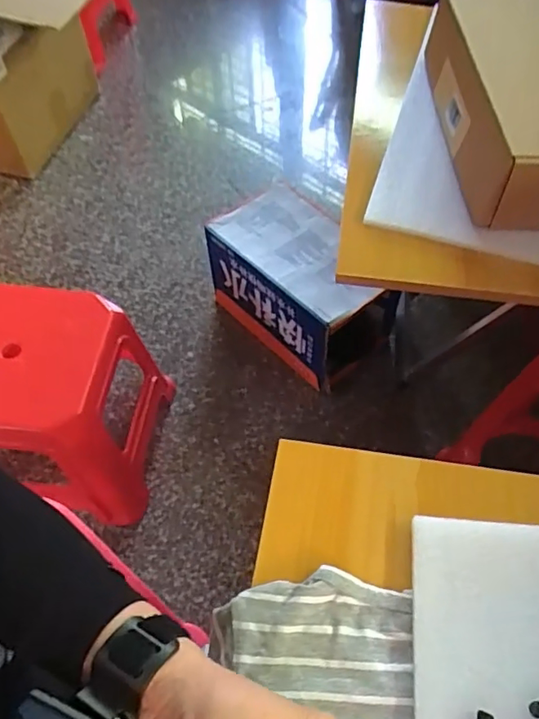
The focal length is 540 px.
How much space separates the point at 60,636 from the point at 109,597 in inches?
1.24

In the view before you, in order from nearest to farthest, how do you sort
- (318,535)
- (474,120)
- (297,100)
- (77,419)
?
1. (318,535)
2. (474,120)
3. (77,419)
4. (297,100)

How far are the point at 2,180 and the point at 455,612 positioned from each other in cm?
156.7

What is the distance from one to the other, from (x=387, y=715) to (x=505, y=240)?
0.517 meters

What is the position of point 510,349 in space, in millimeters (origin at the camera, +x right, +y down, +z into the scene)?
(477, -18, 1027)

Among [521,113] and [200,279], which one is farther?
[200,279]

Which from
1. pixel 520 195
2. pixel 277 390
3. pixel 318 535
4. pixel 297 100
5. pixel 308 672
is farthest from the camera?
pixel 297 100

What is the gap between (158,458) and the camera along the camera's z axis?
103.0 centimetres

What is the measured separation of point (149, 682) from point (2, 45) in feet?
4.540

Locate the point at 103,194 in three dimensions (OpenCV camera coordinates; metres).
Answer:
(-0.406, -0.402, 1.511)

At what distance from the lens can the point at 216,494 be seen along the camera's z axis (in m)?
0.979

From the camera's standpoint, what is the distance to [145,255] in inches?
53.10

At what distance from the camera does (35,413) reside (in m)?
0.793

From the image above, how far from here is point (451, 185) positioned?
0.660m

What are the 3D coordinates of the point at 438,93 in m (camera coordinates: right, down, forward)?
(0.224, -0.342, 0.736)

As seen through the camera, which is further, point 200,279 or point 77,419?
point 200,279

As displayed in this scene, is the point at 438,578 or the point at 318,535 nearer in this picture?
the point at 438,578

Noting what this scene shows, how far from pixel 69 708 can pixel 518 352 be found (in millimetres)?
969

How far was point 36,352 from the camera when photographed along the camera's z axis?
838mm

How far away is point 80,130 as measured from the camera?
1629 millimetres

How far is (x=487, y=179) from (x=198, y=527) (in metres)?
0.700

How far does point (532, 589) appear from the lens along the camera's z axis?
1.080ft

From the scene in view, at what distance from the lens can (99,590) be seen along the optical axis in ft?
1.072
